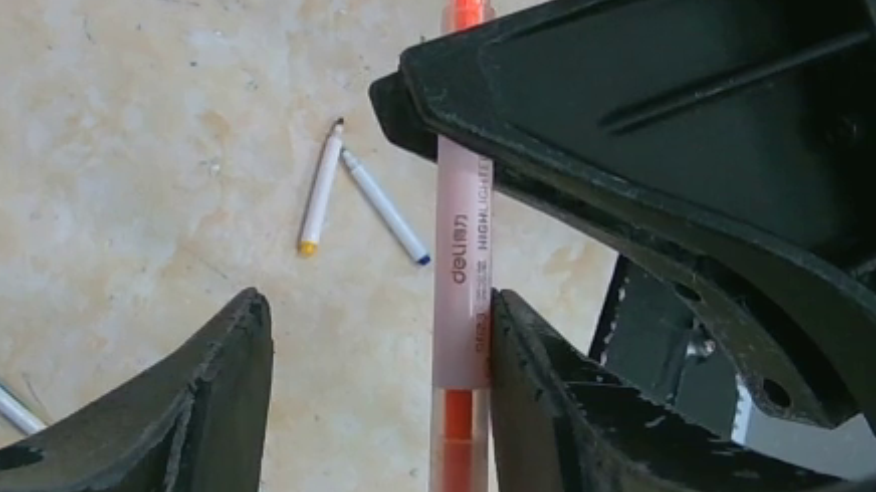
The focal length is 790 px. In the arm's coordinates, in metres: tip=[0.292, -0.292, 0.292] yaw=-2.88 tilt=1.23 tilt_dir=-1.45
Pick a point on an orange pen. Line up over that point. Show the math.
Orange pen: at (461, 290)
Spot straight below the gripper: (380, 311)
Gap right in the image ≈ 0.006 m
Gap up in the image ≈ 0.000 m
Image right, in the arm's axes = (cos(yaw), sin(yaw)) = (cos(-2.88), sin(-2.88)) = (-0.966, -0.259)
Image up, in the arm's axes = (-sin(yaw), cos(yaw)) = (0.259, -0.966)
Move = gap right × image right + gap up × image up = 0.006 × (-0.966, -0.259) + 0.000 × (0.259, -0.966) = (-0.006, -0.002) m
Target = tip + move = (0.292, -0.292) + (-0.006, -0.002) = (0.286, -0.294) m
Length of the move = √((-0.006)² + (-0.002)²) = 0.006 m
Lined up before the move (within 0.02 m)? 0.006 < 0.02, so yes
